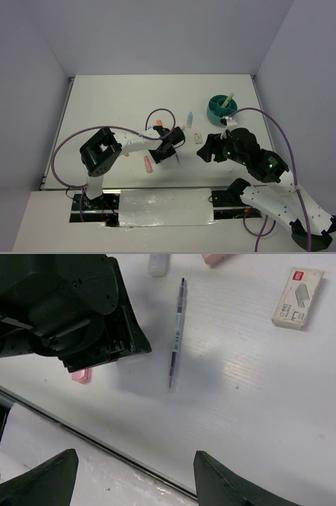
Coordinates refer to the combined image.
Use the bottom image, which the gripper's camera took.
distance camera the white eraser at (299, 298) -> Approximately 280 millimeters
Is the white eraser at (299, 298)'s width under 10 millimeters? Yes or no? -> No
